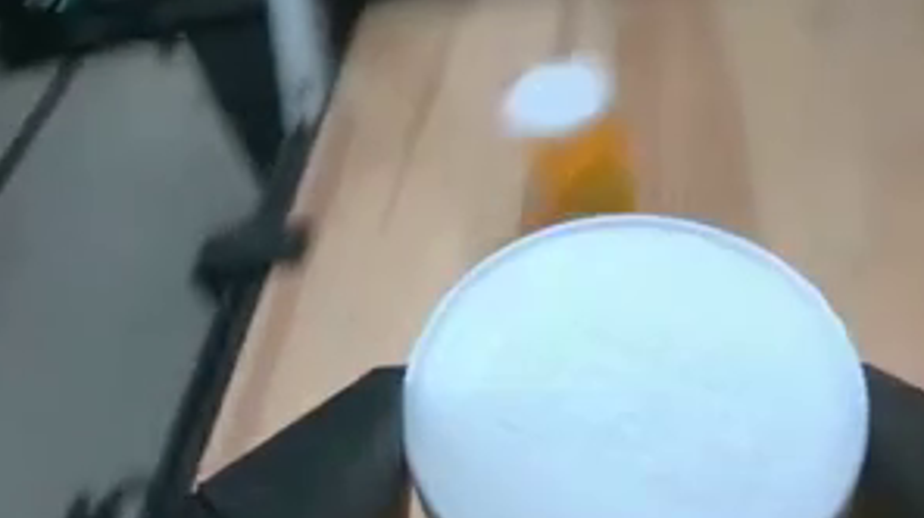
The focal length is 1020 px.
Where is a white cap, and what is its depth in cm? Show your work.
Position in the image: (638, 447)
Endpoints: (406, 455), (867, 393)
Size in the image = √((867 - 406)² + (455 - 393)²) = 465 px
Real size ≈ 4.3 cm
Distance = focal length × real size / size in the image = 1020 × 4.3 / 465 = 9.4 cm
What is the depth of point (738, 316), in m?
0.098
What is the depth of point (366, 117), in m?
0.561
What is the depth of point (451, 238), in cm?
47.1
